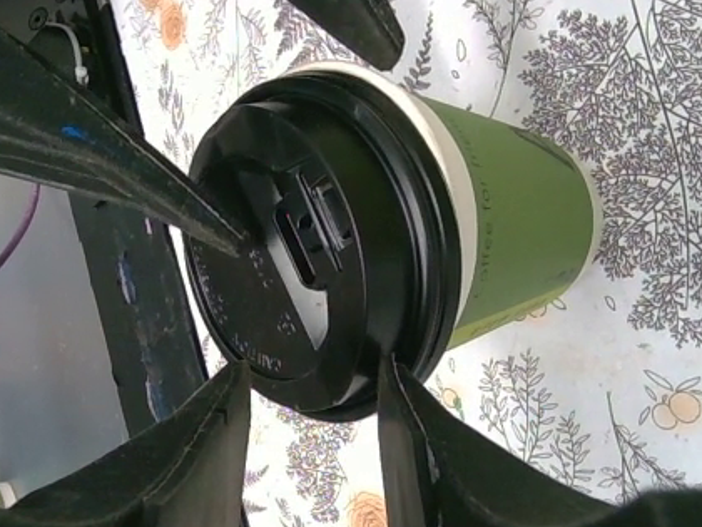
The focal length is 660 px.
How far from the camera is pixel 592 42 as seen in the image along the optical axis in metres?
0.230

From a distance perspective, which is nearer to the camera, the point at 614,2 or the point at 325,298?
the point at 325,298

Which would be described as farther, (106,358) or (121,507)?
(106,358)

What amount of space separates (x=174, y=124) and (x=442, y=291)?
0.314 metres

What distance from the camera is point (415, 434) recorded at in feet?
0.327

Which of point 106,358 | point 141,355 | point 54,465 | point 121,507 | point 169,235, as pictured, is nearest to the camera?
point 121,507

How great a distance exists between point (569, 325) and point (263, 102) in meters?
0.145

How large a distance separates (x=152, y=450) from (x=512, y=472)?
49 mm

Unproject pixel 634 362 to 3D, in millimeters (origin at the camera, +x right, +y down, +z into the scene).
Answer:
(97, 34, 227)

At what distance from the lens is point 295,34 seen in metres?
0.332

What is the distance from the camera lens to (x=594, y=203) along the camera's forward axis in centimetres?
23.3

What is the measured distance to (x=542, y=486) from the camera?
8.1 cm

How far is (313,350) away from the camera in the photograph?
0.157m

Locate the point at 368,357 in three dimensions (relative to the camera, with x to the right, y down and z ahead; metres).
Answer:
(0.004, 0.021, 0.147)

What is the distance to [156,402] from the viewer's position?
18.11 inches

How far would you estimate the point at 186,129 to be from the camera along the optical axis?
0.407 metres

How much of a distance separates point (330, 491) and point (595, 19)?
0.249m

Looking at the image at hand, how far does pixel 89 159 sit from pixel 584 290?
6.94 inches

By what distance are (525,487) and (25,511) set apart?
0.185 ft

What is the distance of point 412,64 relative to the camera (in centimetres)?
28.4

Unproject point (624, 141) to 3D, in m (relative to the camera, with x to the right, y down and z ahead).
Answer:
(0.091, -0.041, 0.225)

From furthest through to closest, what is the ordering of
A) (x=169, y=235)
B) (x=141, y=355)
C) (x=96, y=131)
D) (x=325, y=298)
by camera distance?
(x=141, y=355), (x=169, y=235), (x=325, y=298), (x=96, y=131)

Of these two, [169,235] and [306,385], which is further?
[169,235]
